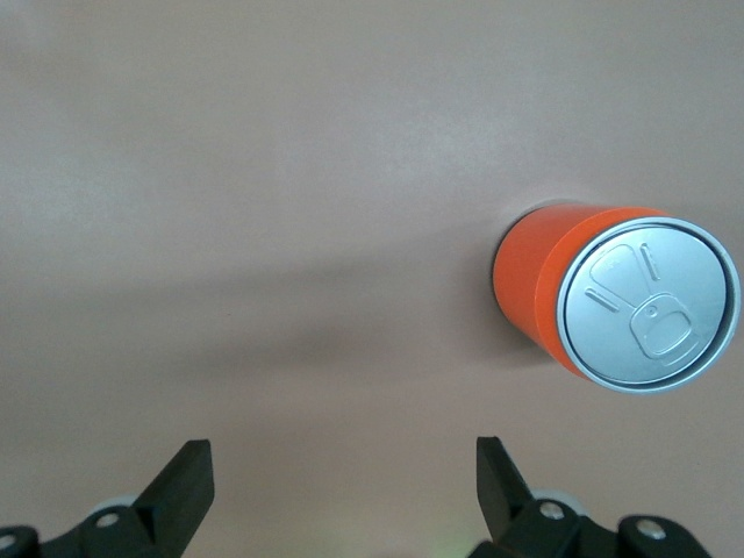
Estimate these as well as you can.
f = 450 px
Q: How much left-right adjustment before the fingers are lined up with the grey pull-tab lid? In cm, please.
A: Right 26.0 cm.
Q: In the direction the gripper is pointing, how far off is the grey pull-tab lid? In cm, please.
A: 23.9 cm.
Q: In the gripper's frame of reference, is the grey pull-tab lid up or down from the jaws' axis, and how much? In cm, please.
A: Up 1.7 cm.
